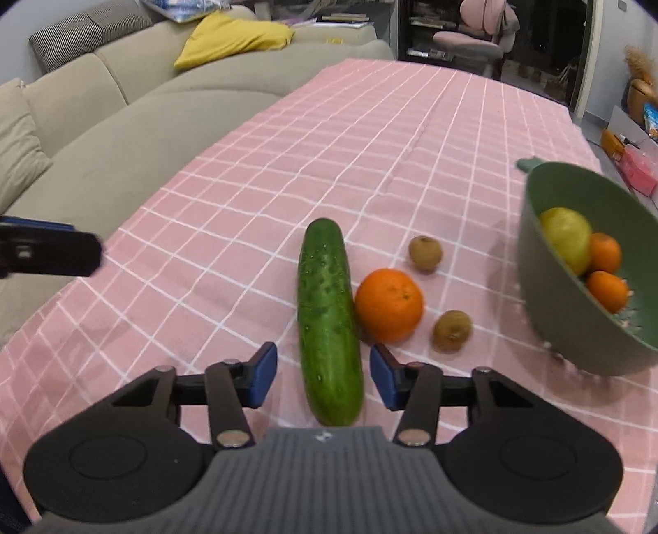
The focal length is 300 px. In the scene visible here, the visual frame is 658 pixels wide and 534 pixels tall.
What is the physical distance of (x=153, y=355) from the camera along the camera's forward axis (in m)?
0.207

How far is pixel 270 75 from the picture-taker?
686mm

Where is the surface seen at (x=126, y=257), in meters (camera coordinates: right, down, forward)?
(-0.209, -0.022, 0.280)

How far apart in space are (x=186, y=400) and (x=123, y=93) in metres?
1.208

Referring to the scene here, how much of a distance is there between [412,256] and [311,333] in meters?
0.109

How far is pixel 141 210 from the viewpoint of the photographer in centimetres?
33.1

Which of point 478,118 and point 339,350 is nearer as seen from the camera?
point 339,350

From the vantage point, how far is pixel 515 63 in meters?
2.486

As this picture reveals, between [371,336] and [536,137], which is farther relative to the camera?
[536,137]

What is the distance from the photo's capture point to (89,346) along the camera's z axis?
8.36 inches

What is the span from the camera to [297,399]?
0.603 ft

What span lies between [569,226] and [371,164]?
23.2cm

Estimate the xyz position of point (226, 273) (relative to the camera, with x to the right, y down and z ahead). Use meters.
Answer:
(-0.082, -0.004, 0.254)

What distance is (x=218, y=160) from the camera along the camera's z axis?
38.8cm

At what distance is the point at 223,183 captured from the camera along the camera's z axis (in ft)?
1.131

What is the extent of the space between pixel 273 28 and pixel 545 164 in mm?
1278

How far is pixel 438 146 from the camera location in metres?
0.375

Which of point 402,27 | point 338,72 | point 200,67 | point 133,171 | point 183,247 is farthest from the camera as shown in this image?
point 402,27

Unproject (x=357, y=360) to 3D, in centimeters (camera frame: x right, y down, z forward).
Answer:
(1.9, 4.7, 17.2)

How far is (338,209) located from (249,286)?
11.6 cm

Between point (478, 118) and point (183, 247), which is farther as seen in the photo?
point (478, 118)

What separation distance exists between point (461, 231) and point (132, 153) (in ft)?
1.770

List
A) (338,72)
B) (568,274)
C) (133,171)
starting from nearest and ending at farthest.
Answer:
(568,274)
(133,171)
(338,72)
